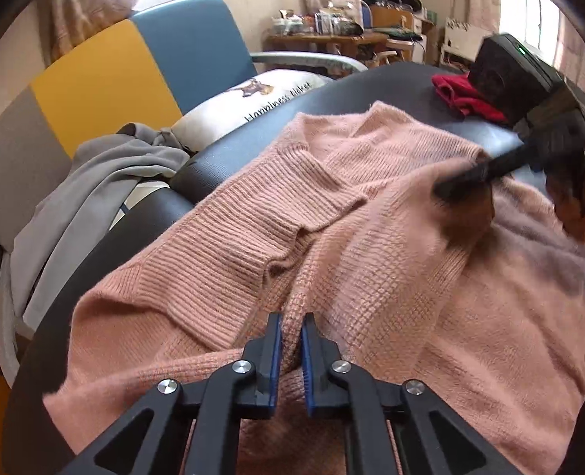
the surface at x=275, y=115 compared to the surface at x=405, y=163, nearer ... the surface at x=405, y=163
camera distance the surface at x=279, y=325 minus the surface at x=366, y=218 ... -0.038 metres
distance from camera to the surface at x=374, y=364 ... 0.104 metres
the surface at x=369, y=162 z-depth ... 0.214 metres
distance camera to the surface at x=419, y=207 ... 0.142 metres
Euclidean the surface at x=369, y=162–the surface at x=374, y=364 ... 0.176 metres
